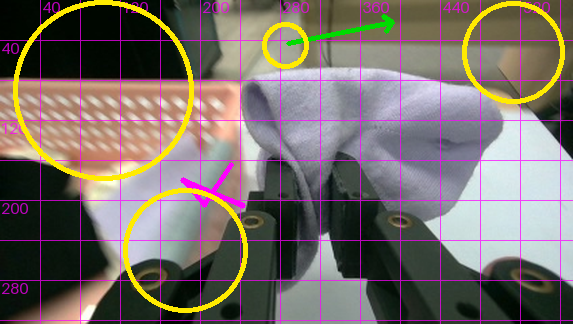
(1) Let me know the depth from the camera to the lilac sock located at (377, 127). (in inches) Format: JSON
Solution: {"estimate_in": 4.1}
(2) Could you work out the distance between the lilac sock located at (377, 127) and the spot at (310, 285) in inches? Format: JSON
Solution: {"estimate_in": 4.8}
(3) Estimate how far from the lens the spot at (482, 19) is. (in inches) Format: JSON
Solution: {"estimate_in": 46.9}
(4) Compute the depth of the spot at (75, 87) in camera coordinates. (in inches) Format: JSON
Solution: {"estimate_in": 9.1}
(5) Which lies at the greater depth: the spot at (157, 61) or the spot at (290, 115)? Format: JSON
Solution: {"estimate": "spot at (157, 61)"}
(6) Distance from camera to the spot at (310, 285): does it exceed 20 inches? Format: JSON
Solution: {"estimate": false}
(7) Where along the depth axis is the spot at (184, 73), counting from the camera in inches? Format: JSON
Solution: {"estimate_in": 58.0}
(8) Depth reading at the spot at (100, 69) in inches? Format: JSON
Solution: {"estimate_in": 50.9}
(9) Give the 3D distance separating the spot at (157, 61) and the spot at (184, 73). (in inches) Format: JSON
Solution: {"estimate_in": 5.3}
